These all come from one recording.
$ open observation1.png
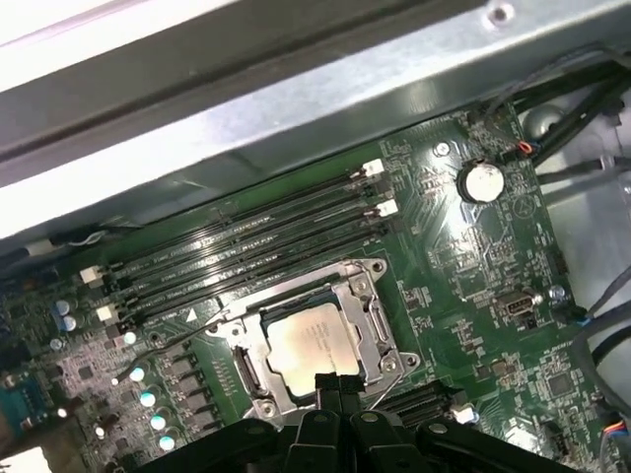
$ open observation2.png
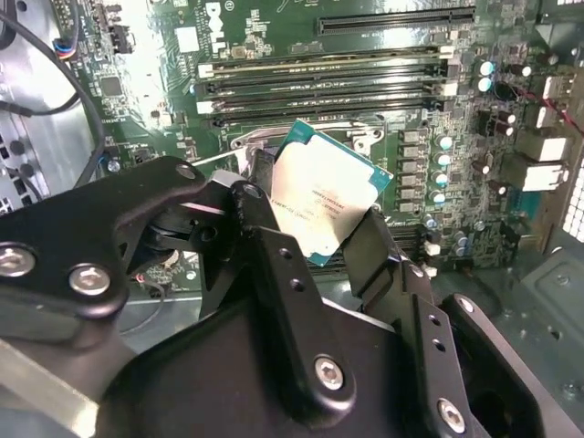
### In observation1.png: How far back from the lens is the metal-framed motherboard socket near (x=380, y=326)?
About 21.0 centimeters

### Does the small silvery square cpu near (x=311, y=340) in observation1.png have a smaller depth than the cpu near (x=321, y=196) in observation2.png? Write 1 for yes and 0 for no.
0

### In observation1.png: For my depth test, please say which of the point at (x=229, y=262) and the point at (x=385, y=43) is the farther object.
The point at (x=229, y=262)

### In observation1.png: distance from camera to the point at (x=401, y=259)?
About 21.3 centimeters

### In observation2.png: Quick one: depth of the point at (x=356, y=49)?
About 22.1 centimeters

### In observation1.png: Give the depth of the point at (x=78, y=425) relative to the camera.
About 21.8 centimeters

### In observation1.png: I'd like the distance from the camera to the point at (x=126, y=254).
About 20.8 centimeters

